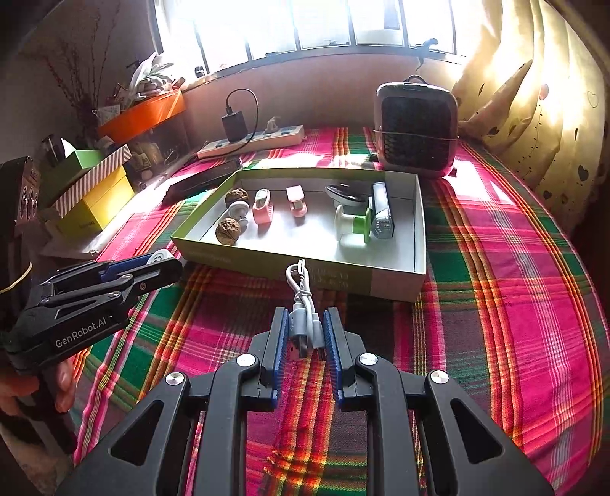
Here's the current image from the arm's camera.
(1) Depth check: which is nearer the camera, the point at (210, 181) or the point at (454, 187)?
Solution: The point at (454, 187)
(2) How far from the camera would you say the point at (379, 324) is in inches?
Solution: About 6.4 inches
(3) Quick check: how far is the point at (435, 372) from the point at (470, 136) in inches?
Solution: About 23.2 inches
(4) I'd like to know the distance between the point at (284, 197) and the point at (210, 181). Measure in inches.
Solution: About 6.4 inches
